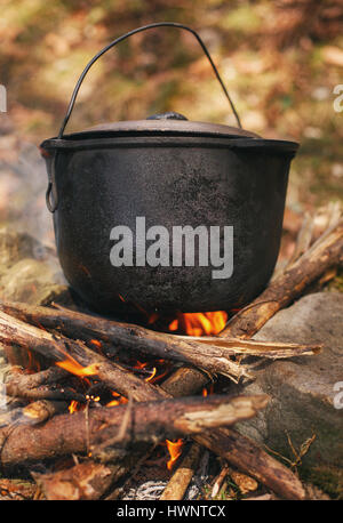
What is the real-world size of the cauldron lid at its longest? The object referred to as the cauldron lid is roughly 20.5 cm long.
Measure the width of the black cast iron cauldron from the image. The real-world width of the black cast iron cauldron is close to 25.6 cm.
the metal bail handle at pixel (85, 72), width The metal bail handle at pixel (85, 72) is roughly 27.2 cm across.
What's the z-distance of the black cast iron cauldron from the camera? The range from the camera to the black cast iron cauldron is 55.1 cm.
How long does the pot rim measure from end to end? Lengthwise, the pot rim comes in at around 26.2 cm.
